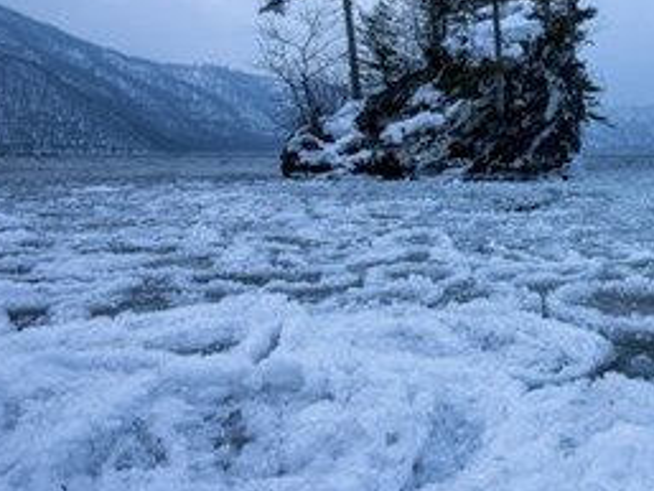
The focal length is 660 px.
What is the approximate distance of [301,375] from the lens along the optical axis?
147 inches

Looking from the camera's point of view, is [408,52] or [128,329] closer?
[128,329]

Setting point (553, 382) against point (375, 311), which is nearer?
point (553, 382)

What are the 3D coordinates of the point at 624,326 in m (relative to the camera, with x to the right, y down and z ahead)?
(2.07, 0.56, 4.37)

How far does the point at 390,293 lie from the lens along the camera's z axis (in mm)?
5606

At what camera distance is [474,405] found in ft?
10.7

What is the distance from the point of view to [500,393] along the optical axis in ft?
11.0

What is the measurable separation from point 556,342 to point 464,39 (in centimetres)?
2592

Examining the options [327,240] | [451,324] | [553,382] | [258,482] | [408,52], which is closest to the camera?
[258,482]

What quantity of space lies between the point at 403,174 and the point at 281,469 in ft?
74.1

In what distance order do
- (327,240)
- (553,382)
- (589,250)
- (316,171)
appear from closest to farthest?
(553,382)
(589,250)
(327,240)
(316,171)

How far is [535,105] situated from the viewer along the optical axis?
23.8 m

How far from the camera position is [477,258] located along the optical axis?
7.21 metres

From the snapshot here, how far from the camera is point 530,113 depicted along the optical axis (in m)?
23.7

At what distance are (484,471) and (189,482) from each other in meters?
1.11

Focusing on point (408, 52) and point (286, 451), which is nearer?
point (286, 451)

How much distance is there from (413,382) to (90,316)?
8.68 feet

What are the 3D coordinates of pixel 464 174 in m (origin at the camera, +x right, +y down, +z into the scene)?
(5.24, -2.69, 23.99)

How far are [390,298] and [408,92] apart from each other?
22.0 m

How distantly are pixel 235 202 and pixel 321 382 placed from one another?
41.0 ft

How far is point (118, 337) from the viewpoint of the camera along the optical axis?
4.50m

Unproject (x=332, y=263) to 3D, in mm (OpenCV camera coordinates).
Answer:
(123, 145, 7158)

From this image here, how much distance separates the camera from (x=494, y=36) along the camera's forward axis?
25.0 metres
